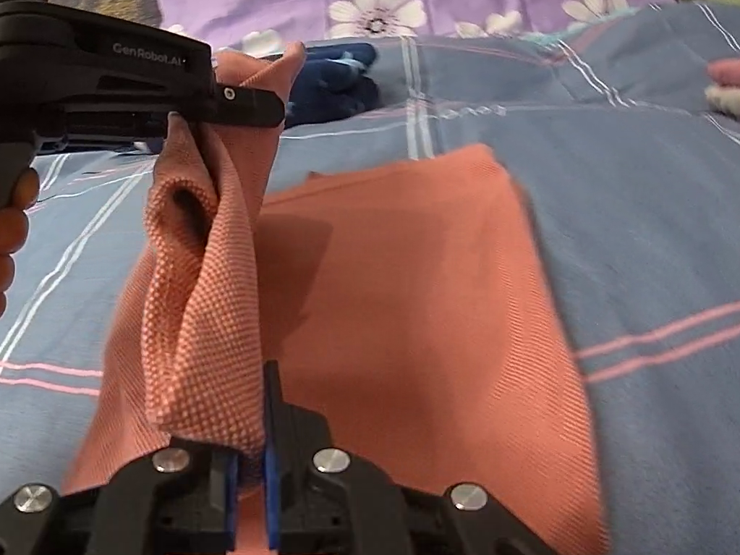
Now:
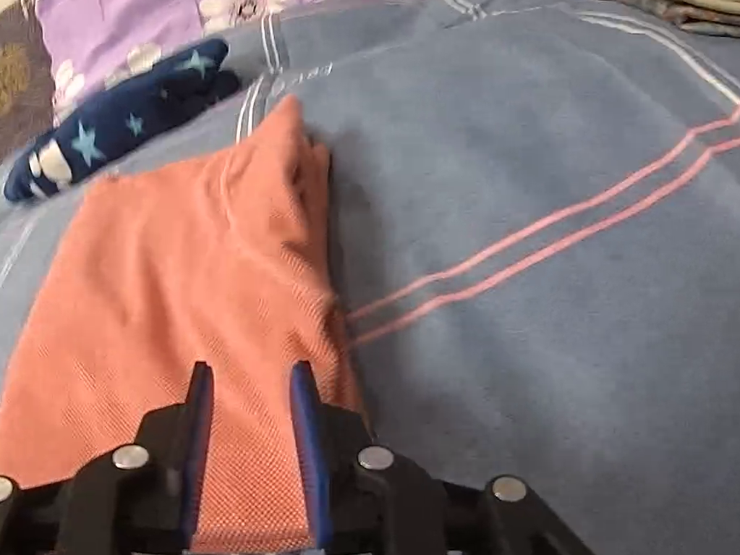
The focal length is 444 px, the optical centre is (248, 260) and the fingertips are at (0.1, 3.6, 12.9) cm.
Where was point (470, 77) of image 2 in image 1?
[647, 162]
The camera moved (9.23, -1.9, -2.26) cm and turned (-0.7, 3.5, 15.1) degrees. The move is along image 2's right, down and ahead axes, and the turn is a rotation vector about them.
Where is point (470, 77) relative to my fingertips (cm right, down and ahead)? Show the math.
Match in image 1: (647, 162)
Lens distortion: too large to triangulate
Depth ≈ 24.4 cm
Right of the camera ≈ 14.5 cm
Down from the camera ≈ -11.9 cm
From the fingertips = (right, down, depth) − fingertips = (14.5, -11.9, 24.4) − (0.1, 3.6, 12.9) = (14.4, -15.5, 11.5) cm
Would closing now pinch that exact spot? no
